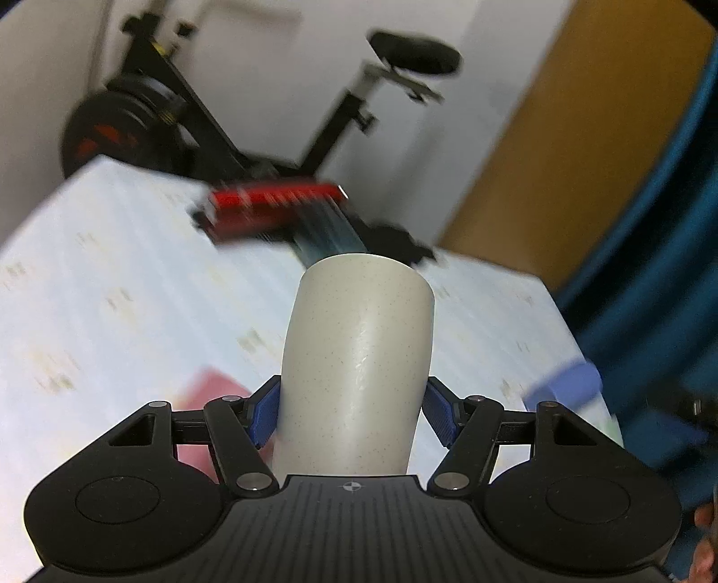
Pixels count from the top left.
**Question:** Could you figure out which of the spot at pixel (637, 278) and the table located at (112, 291) is farther away? Answer in JSON.
**Answer:** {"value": "spot at pixel (637, 278)"}

**Question:** How much distance lies between the beige cup located at (359, 359) and the spot at pixel (594, 441), point to point in cm? Answer in JSON.
**Answer:** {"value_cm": 8.4}

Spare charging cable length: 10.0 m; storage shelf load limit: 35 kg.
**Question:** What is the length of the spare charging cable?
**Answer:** The spare charging cable is 10.0 m long.

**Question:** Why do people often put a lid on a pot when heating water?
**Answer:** A lid keeps heat and steam in, so the water boils sooner.

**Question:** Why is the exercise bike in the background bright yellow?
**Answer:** The exercise bike isn't yellow; it looks mostly black.

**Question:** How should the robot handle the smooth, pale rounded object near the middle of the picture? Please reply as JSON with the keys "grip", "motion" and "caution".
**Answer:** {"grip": "hold both sides evenly with gentle, steady pressure", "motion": "lift slowly and keep it upright", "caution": "the smooth surface may slip, so avoid sudden turns"}

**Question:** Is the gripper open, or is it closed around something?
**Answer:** It's closed around something, with its jaws pressed against both sides.

